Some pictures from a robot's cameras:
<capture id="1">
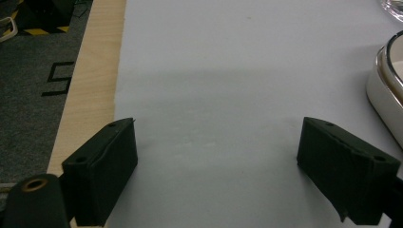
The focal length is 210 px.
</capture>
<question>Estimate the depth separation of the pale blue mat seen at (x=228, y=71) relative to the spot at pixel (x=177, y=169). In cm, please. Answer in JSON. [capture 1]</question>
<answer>{"value_cm": 3.0}</answer>
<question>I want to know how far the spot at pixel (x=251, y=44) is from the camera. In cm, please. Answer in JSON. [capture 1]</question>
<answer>{"value_cm": 14.2}</answer>
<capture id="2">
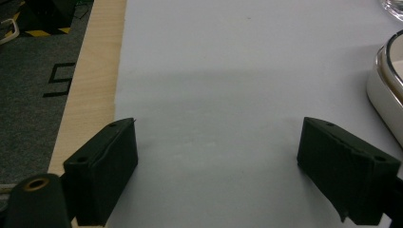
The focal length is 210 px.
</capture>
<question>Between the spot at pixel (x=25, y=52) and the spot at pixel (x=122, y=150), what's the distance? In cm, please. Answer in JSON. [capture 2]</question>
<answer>{"value_cm": 133.7}</answer>
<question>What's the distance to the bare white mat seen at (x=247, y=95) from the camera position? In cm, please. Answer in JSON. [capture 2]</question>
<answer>{"value_cm": 12.2}</answer>
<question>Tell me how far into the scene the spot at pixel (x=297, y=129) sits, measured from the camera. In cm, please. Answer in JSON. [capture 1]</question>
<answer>{"value_cm": 11.0}</answer>
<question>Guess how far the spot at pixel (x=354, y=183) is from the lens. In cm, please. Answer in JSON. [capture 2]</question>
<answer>{"value_cm": 6.2}</answer>
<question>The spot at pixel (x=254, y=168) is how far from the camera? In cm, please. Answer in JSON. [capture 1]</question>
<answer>{"value_cm": 10.1}</answer>
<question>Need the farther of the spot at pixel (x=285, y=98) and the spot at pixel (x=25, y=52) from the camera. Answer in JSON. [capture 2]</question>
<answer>{"value": "spot at pixel (x=25, y=52)"}</answer>
